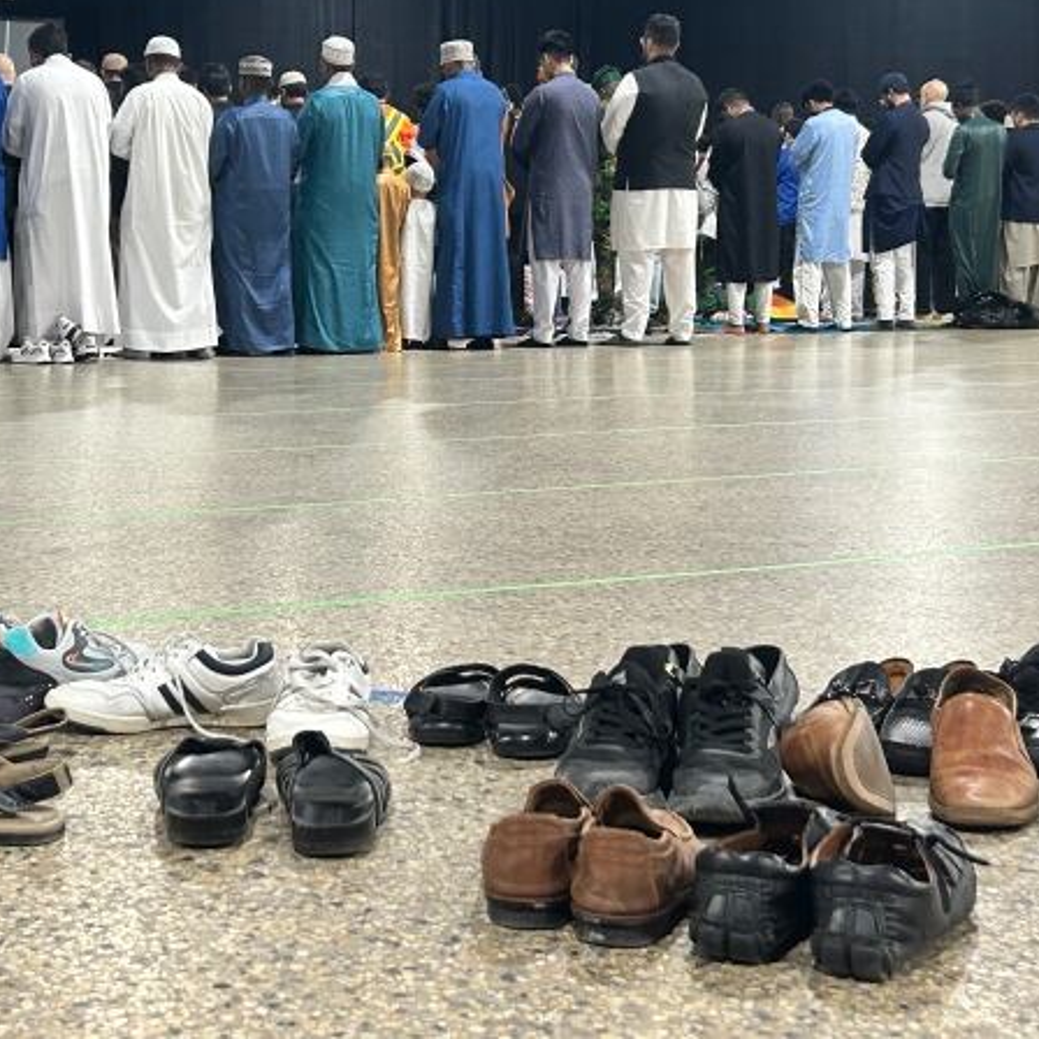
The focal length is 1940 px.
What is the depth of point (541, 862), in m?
1.707
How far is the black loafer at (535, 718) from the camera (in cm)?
222.9
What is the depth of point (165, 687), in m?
2.393
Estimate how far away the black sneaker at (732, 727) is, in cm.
200.2
